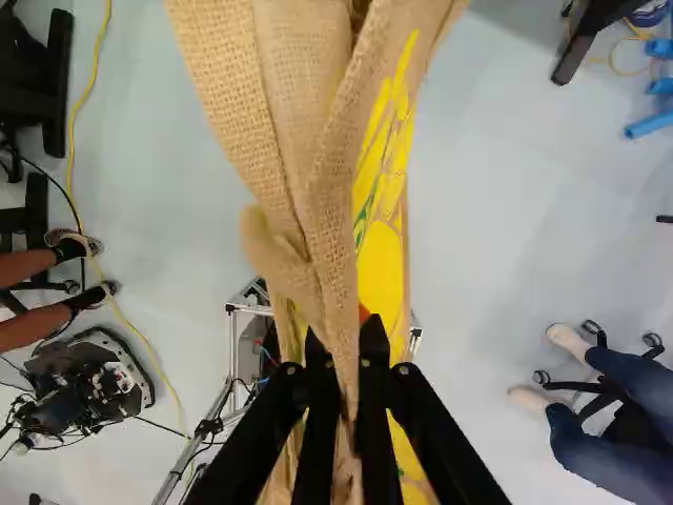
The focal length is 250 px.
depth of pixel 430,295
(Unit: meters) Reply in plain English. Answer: It's 1.27 metres away.
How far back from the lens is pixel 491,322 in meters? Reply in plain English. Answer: It's about 1.31 metres away.
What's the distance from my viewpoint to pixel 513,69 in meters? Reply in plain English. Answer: Close to 0.97 metres.
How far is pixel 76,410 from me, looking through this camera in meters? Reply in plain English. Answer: Approximately 1.25 metres.
